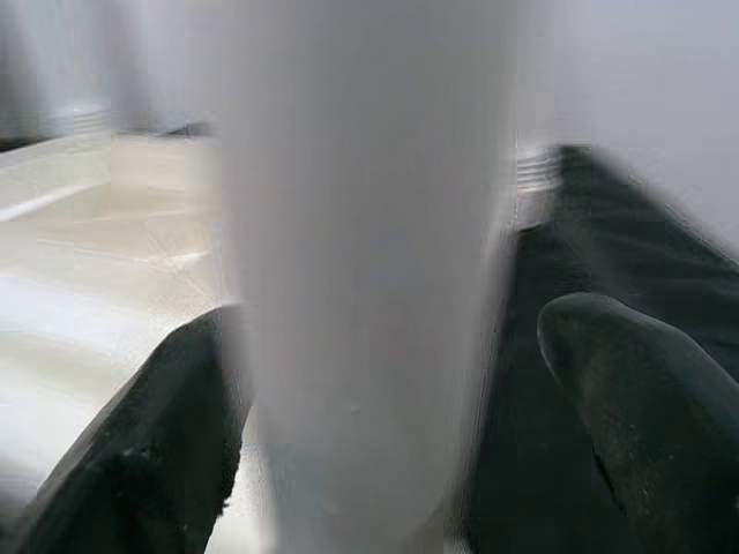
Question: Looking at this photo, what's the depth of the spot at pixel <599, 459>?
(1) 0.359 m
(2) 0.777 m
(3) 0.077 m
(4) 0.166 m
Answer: 3

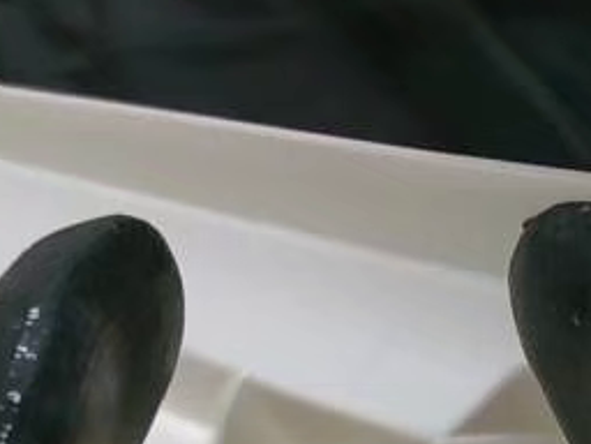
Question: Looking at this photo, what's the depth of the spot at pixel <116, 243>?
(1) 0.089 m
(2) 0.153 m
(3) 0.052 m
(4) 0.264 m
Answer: 1

